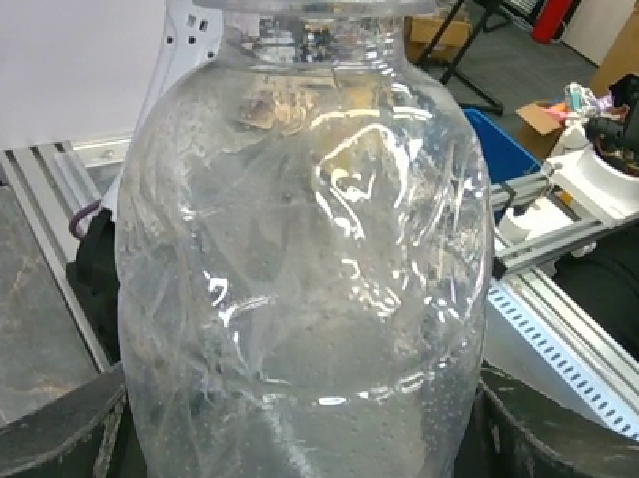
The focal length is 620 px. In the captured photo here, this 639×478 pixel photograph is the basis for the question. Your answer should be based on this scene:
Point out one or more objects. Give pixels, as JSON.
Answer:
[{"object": "clear bottle", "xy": [305, 346]}]

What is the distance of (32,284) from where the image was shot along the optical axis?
0.624 meters

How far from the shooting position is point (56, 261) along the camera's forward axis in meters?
0.654

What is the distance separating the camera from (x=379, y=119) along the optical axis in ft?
0.245

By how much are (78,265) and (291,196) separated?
0.479m

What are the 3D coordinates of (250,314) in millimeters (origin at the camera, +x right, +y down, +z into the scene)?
(-8, 9, 71)

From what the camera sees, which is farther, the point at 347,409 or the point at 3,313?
the point at 3,313

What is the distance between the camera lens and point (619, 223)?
37.44 inches

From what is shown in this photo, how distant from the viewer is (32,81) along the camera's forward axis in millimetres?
713

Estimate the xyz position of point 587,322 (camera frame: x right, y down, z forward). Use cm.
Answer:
(35.6, 11.1, 81.8)

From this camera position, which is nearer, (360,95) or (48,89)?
(360,95)

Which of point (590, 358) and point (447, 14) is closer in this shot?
point (590, 358)

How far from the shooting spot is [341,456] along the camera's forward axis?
7.4cm

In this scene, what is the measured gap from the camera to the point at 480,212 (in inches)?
3.35

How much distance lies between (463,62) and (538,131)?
855mm

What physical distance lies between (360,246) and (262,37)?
1.10 inches

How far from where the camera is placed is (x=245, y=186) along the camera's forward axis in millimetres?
72

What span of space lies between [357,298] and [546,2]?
422.6 centimetres
